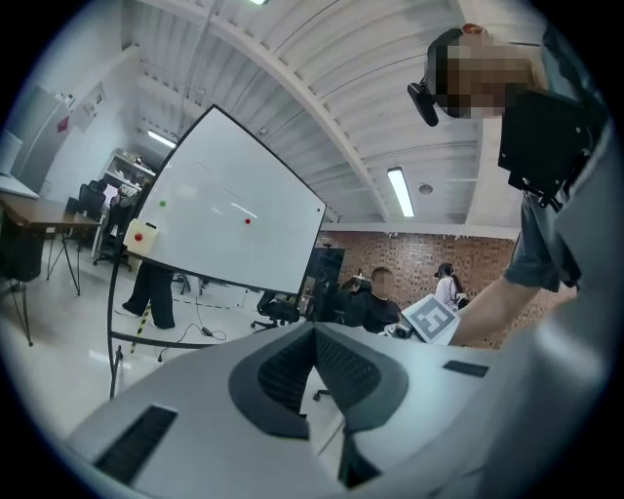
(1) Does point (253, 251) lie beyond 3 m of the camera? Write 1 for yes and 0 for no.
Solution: 0
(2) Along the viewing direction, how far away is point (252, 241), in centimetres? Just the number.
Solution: 103.6
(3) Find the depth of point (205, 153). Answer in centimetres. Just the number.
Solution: 71.2
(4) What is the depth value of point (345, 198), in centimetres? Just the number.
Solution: 431.3
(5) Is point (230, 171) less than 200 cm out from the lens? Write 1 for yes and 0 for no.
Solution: 1
